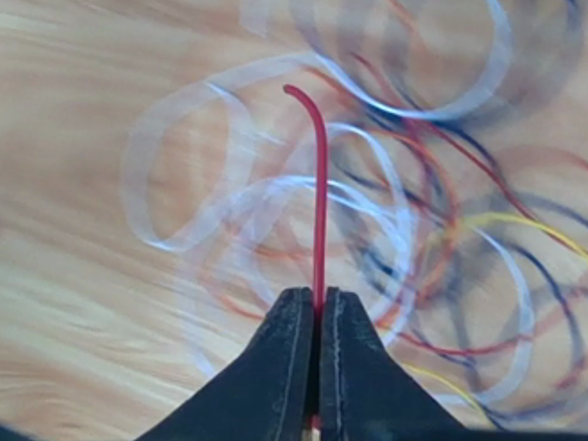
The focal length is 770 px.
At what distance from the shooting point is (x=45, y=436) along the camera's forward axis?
0.471 m

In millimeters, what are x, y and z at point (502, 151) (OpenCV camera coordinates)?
(99, -33, 361)

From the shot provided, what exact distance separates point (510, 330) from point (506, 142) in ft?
0.292

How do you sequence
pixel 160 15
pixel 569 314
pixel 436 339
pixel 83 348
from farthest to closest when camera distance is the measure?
pixel 83 348 → pixel 160 15 → pixel 436 339 → pixel 569 314

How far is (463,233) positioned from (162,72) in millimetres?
187

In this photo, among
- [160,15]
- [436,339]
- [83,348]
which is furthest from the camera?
[83,348]

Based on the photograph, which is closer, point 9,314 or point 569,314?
point 569,314

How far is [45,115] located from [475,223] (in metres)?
0.259

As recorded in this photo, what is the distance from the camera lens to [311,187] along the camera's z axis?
399 mm

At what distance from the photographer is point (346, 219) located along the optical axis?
39.1 centimetres

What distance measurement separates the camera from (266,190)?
408mm

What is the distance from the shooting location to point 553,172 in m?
0.353

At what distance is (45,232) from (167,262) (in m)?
0.085

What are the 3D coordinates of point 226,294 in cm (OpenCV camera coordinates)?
(-3.6, 4.0, 42.0)

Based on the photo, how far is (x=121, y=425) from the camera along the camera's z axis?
0.451m

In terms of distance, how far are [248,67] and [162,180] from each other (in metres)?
0.080

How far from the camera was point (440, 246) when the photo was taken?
14.74 inches

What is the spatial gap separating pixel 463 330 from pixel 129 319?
19.0 cm

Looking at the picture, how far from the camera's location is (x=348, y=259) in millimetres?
393

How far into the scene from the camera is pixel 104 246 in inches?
17.64

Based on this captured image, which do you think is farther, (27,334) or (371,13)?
(27,334)

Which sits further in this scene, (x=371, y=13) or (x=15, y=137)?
(x=15, y=137)

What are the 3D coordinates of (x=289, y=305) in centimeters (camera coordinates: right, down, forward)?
(-0.1, 1.4, 12.8)
